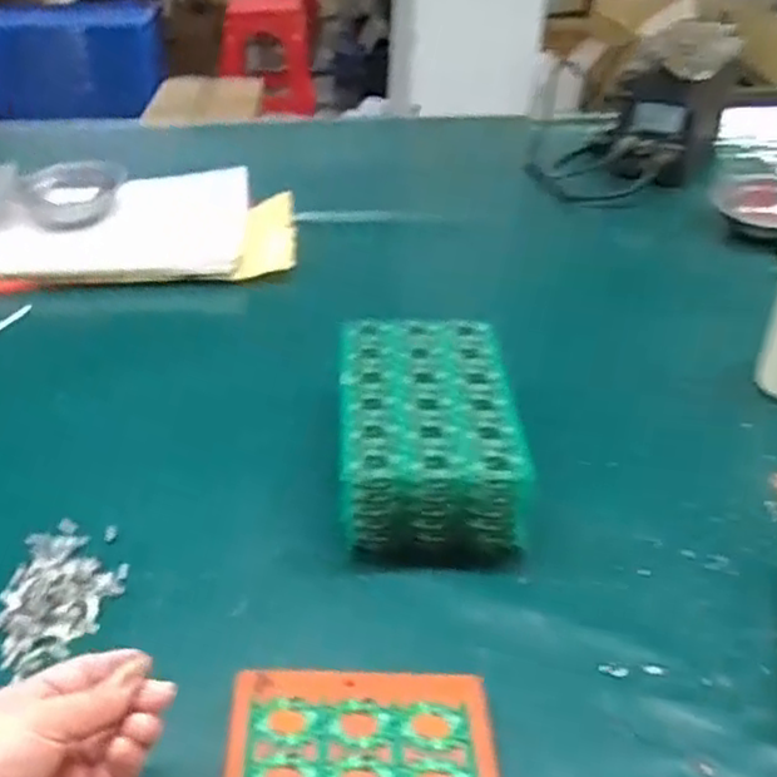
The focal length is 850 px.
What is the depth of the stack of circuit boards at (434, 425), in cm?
64.5
